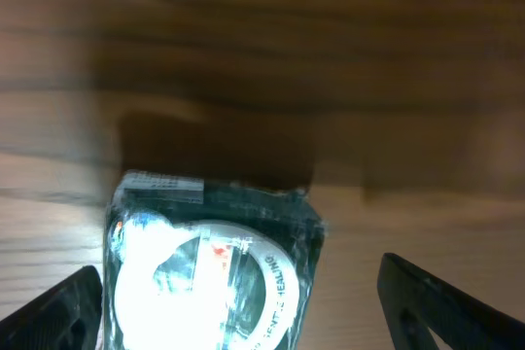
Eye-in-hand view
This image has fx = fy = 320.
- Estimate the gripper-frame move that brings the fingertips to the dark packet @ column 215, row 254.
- 4 millimeters left, 20 millimeters up, 8 millimeters back
